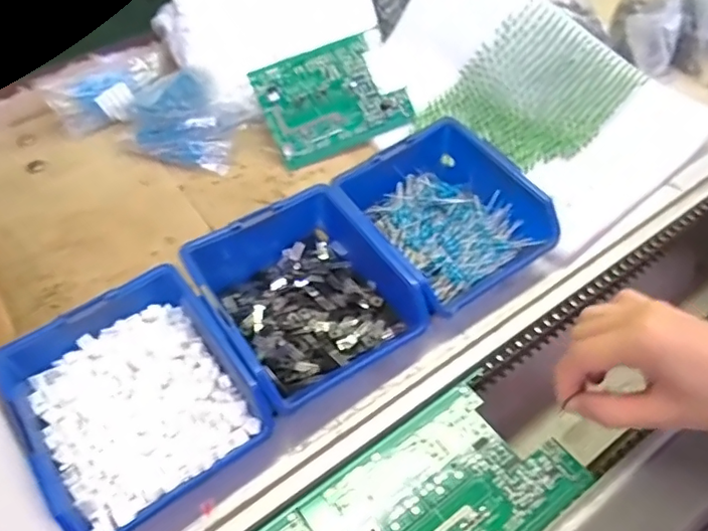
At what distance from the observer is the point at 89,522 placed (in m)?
0.294

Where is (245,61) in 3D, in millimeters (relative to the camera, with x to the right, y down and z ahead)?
(-104, -196, 550)

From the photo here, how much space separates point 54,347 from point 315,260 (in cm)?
18.2

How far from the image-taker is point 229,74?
54.0cm

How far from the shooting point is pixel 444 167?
465mm

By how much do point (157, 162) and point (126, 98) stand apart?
80 millimetres

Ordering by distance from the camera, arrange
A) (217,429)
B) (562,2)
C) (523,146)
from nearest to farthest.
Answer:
(217,429)
(523,146)
(562,2)

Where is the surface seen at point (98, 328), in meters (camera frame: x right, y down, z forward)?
(-0.162, 0.040, 0.361)

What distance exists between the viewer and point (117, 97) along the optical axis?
0.536m

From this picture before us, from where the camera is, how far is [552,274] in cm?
42.2

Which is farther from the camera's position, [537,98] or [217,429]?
[537,98]

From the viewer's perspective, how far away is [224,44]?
1.800 ft

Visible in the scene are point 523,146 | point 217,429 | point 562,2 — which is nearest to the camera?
point 217,429

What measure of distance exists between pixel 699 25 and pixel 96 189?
0.606 meters

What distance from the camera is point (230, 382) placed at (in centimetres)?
35.1

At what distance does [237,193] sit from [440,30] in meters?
0.251

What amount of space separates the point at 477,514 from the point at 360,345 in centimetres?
12.2

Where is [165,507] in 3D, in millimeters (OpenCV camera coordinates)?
(-103, 132, 312)

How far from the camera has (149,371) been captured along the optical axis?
35.5 cm

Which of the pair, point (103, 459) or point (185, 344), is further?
point (185, 344)

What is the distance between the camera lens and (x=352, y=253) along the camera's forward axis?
416 millimetres

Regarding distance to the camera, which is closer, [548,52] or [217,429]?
[217,429]

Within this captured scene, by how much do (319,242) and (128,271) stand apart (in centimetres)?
15.3
